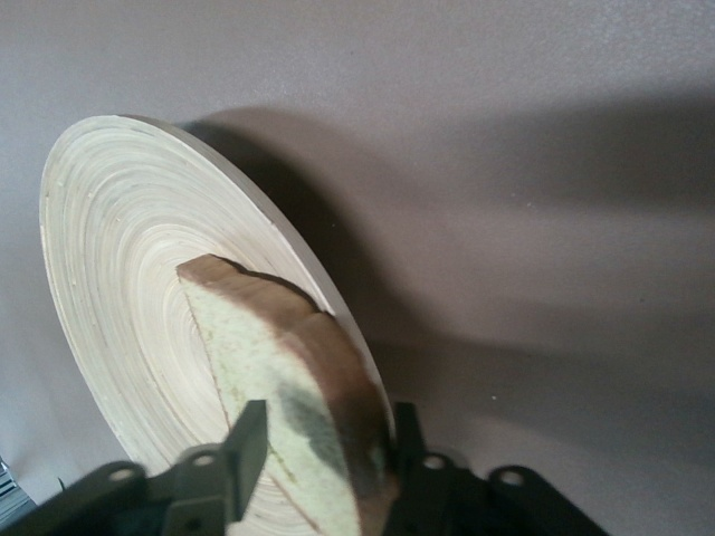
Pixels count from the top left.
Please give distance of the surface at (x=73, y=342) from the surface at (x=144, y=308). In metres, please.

0.08

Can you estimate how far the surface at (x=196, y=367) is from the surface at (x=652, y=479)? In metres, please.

0.26

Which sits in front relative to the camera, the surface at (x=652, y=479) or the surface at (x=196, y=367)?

surface at (x=652, y=479)

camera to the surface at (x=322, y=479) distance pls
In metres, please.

0.16

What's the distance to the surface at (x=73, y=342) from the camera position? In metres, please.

0.34

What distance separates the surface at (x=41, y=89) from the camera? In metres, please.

0.32

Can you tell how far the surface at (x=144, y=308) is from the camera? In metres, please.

0.31

